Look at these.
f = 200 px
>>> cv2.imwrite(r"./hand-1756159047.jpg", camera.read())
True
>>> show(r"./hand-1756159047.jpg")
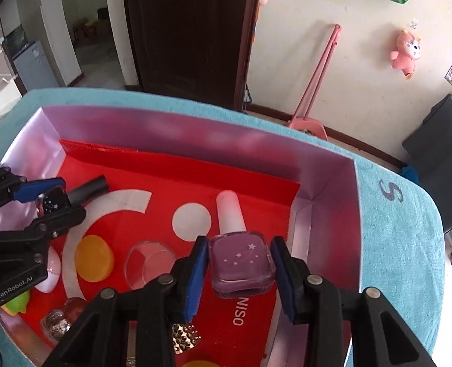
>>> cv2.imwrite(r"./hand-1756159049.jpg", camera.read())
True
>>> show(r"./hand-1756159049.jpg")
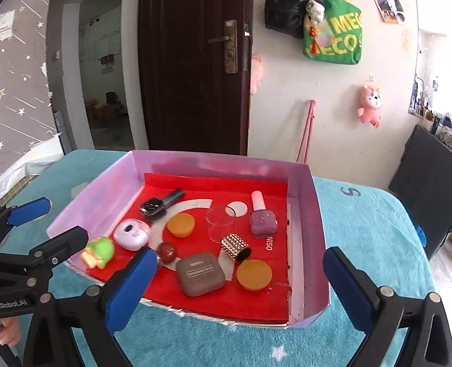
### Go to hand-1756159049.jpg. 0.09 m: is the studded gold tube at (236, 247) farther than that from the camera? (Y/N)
Y.

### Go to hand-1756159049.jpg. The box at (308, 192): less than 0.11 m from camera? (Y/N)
N.

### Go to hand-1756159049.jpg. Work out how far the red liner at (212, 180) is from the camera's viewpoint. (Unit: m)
0.323

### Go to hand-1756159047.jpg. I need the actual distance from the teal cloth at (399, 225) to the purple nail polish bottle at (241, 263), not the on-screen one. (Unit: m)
0.193

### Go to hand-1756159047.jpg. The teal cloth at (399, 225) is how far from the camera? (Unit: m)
0.158

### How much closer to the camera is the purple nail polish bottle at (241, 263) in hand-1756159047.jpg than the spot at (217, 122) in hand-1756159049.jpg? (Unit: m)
0.896

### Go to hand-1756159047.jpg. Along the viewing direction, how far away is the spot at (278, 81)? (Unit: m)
1.006

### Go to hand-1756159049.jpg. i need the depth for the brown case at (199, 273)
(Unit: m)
0.194

